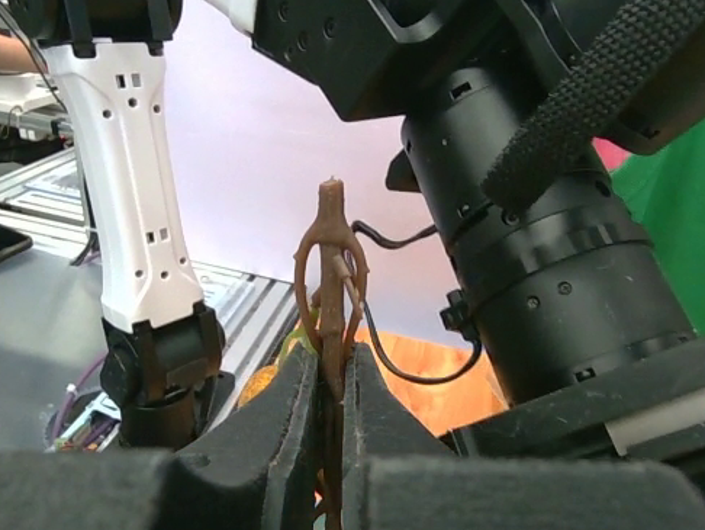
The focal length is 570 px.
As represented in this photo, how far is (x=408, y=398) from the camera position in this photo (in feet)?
1.980

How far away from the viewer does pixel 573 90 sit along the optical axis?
13.3 cm

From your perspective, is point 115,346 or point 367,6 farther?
point 115,346

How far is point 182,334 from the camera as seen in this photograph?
1.411 ft

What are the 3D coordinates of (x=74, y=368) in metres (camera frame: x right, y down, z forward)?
(-0.289, 0.107, 0.584)

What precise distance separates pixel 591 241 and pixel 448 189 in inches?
1.79

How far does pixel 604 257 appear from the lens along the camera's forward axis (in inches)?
5.93

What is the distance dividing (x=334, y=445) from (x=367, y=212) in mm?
596

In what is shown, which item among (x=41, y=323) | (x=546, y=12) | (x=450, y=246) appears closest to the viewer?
(x=546, y=12)

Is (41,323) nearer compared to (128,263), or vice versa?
(128,263)

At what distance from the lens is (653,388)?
0.124m

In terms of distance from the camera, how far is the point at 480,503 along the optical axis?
1.23 inches

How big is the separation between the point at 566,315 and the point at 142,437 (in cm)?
41.2

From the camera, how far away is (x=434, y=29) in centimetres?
16.6

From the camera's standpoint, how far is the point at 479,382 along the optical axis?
2.091 ft

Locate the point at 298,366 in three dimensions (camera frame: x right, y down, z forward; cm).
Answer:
(-1.2, 2.2, 12.2)

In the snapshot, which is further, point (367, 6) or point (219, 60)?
point (219, 60)

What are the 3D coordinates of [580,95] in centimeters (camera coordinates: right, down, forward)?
(5.4, -4.0, 13.2)

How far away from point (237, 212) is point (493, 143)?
2.005 feet

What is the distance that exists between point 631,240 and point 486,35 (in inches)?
2.94

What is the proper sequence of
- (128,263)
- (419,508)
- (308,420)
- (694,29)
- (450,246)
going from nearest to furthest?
(419,508), (308,420), (694,29), (450,246), (128,263)

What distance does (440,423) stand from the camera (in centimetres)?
57.5

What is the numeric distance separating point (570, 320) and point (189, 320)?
342 mm
